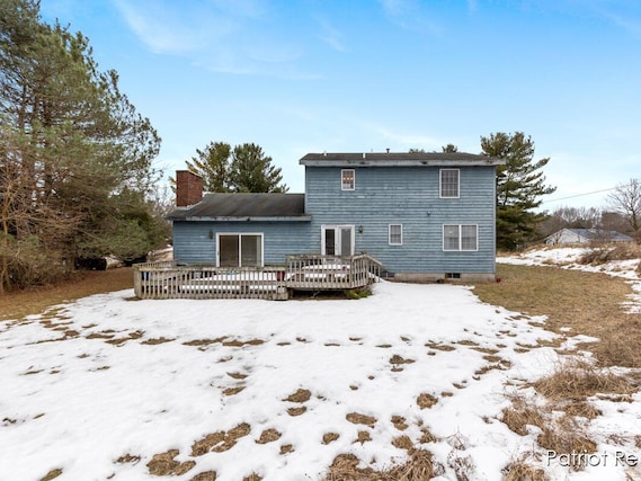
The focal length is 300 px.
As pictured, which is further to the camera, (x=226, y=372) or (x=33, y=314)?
(x=33, y=314)

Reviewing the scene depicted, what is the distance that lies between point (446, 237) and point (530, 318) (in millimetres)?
6478

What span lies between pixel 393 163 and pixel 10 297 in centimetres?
1484

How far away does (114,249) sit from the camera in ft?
40.9

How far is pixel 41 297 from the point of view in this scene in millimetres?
10581

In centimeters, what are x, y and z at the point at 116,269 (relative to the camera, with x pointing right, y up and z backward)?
(-1297, -185, -1969)

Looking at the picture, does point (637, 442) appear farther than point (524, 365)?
No

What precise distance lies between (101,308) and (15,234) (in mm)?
5398

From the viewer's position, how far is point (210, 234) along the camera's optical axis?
1365 centimetres

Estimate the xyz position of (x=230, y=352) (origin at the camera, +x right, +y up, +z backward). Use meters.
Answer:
(-1.57, -1.96, -5.37)

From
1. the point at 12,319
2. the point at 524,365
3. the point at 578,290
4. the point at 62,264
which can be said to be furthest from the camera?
the point at 62,264

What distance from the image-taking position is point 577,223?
55.2 metres

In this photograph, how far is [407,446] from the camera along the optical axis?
2.78 m

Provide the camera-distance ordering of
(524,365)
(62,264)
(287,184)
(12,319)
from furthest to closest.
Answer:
(287,184), (62,264), (12,319), (524,365)

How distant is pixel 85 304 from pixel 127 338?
14.9ft

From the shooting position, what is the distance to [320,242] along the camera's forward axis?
13.4 m

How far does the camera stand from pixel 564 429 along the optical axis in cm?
272

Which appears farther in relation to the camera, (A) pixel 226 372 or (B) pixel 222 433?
(A) pixel 226 372

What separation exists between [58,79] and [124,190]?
14.6 feet

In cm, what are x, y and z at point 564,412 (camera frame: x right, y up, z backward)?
(250, -175, -302)

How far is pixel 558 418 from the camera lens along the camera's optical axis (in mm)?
2916

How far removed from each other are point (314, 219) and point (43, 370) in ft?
33.0

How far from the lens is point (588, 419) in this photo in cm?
287
